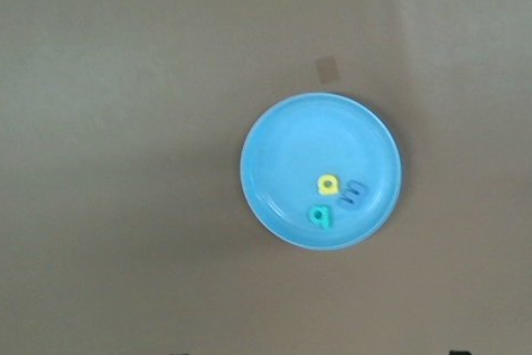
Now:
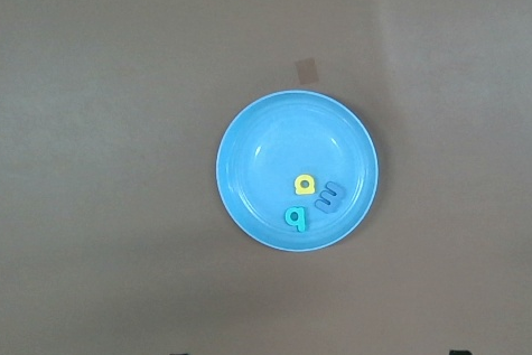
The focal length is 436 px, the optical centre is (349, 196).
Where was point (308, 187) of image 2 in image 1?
[331, 186]
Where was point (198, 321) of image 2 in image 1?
[229, 311]
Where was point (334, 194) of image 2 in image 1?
[356, 193]
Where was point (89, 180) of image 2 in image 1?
[116, 182]
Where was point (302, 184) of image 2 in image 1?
[325, 183]
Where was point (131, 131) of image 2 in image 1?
[154, 134]
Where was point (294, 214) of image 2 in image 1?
[317, 212]
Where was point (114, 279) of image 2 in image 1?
[148, 274]
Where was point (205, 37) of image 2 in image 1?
[222, 37]
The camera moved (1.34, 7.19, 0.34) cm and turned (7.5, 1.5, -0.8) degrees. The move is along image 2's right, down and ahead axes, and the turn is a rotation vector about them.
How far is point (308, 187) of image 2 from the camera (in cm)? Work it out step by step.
In image 1: (331, 186)
Lens distortion: small
Corrected for the turn = (331, 186) rotated by (-7.5, -1.5, 0.8) degrees = (319, 243)
Disparity in y = 243 − 187 = 56 px
Pixels from centre = 243 − 196 = 47 px
Depth = (focal length × move down − pixels from centre × move ahead) / disparity = (436 × 7.19 − 47 × 0.34) / 56 = (3134.84 − 15.98) / 56 = 3118.86 / 56 = 55.7 cm
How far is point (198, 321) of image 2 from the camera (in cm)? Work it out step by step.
In image 1: (229, 311)
Lens distortion: small
Corrected for the turn = (229, 311) rotated by (-7.5, -1.5, 0.8) degrees = (209, 374)
Disparity in y = 374 − 321 = 53 px
Pixels from centre = 374 − 196 = 178 px
Depth = (focal length × move down − pixels from centre × move ahead) / disparity = (436 × 7.19 − 178 × 0.34) / 53 = (3134.84 − 60.52) / 53 = 3074.32 / 53 = 58.0 cm
